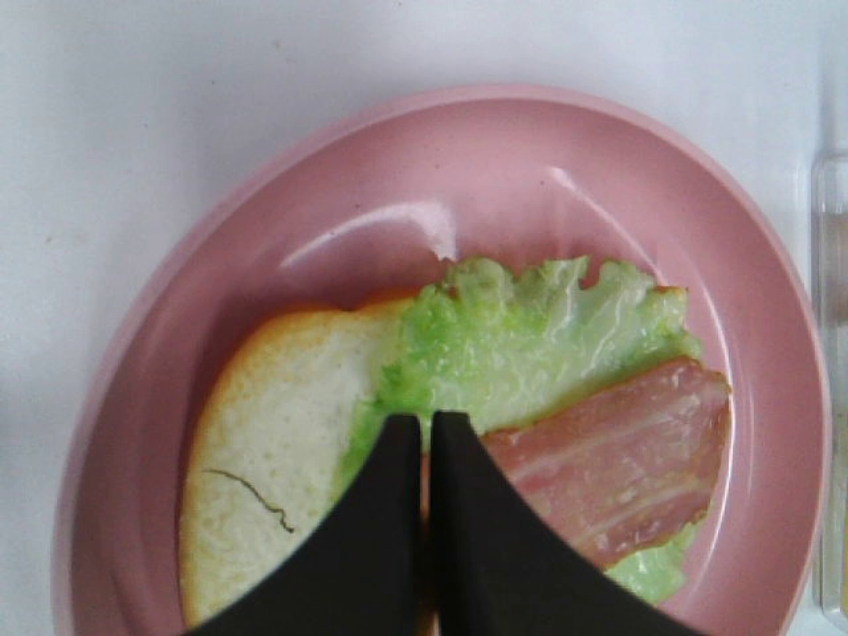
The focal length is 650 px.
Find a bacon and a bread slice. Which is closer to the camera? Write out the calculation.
Bacon: pixel (619, 469), depth ≈ 16.9 cm
Bread slice: pixel (272, 436), depth ≈ 14.4 cm
Depths: 14.4 < 16.9
Closer: bread slice
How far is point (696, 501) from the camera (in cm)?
18.1
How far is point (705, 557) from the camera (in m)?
0.213
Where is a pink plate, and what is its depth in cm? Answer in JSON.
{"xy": [522, 175], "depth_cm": 17.4}
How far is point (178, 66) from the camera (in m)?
0.151
